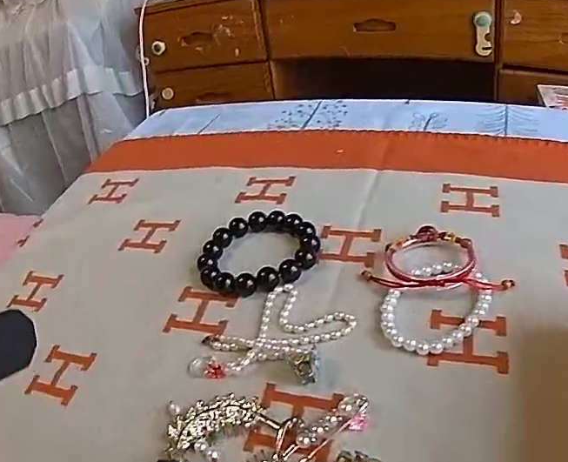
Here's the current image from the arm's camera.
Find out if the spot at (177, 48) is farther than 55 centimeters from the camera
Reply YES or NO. YES
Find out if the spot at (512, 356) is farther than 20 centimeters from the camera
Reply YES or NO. YES
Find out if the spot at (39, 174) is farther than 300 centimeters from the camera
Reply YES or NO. NO
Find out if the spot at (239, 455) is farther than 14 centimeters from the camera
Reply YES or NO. YES
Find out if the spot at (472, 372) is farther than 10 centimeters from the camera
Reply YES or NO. YES
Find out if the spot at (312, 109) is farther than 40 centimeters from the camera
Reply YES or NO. YES
